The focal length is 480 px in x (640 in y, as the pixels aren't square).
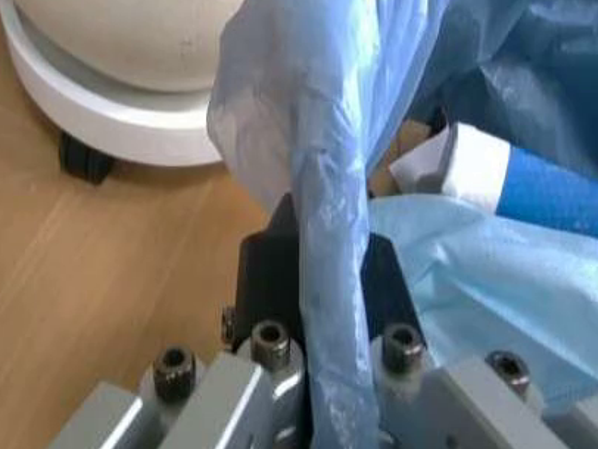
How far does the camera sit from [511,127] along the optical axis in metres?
0.20

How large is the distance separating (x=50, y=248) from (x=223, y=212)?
19.0 centimetres

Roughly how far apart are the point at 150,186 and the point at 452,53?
425mm

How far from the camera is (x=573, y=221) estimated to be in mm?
180

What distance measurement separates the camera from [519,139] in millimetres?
203

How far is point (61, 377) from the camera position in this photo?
44.2 centimetres

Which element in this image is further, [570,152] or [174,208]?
[174,208]

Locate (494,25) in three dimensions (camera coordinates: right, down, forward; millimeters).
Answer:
(76, -58, 190)

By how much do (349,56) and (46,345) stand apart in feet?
1.47

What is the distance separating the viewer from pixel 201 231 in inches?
21.29

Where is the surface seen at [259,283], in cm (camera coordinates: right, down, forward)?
(-0.9, 1.0, 11.1)

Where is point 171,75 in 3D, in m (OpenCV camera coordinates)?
(-0.118, -0.103, 0.435)

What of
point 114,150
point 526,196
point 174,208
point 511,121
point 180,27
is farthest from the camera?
point 174,208

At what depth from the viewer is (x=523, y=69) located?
0.650 feet

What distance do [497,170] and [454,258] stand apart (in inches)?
1.41

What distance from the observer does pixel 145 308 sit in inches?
19.21

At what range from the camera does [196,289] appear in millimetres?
509

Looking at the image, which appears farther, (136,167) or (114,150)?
(136,167)

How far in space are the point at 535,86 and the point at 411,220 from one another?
0.243 feet

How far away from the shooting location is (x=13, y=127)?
54.7 cm

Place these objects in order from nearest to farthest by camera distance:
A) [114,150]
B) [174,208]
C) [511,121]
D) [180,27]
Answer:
[511,121]
[180,27]
[114,150]
[174,208]

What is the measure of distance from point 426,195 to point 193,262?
14.99 inches

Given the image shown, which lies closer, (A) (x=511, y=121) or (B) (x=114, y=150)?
(A) (x=511, y=121)
